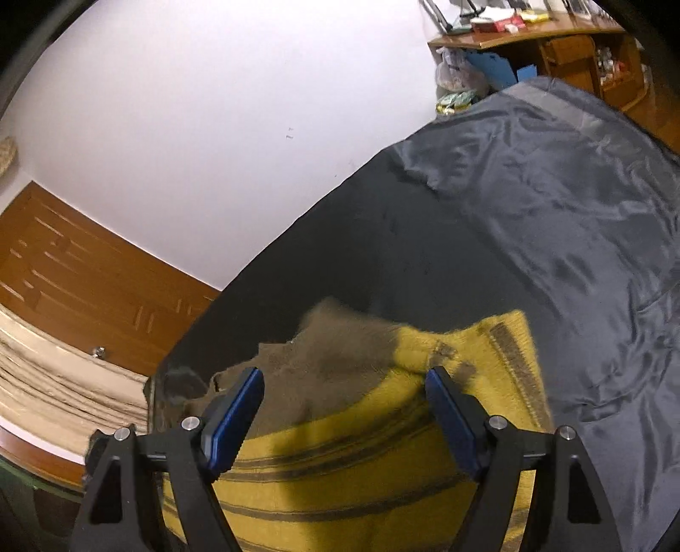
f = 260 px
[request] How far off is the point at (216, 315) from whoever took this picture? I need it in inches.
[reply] Around 18.3 inches
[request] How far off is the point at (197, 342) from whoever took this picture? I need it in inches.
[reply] Around 18.8 inches
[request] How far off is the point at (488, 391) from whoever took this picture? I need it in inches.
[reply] Around 4.9 inches
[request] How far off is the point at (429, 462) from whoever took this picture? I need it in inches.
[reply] Around 5.2 inches
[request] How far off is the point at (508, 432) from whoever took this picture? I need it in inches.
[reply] Around 2.5 inches
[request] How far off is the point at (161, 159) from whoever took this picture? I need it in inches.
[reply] Around 39.8 inches
